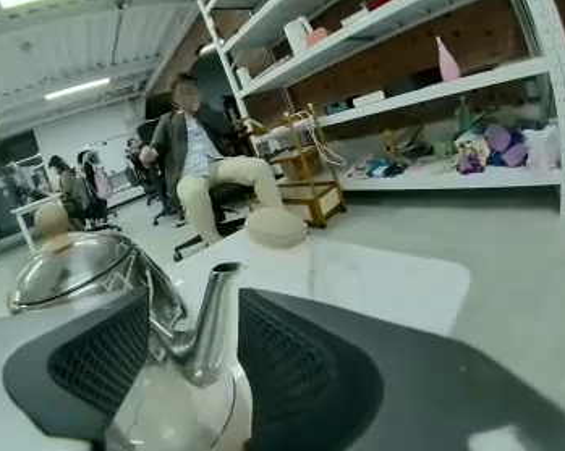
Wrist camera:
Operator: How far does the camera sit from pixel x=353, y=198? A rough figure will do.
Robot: 1.8 m
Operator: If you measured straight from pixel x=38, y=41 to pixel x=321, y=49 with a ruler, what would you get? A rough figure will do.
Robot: 3.4 m
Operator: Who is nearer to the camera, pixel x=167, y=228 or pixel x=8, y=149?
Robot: pixel x=167, y=228
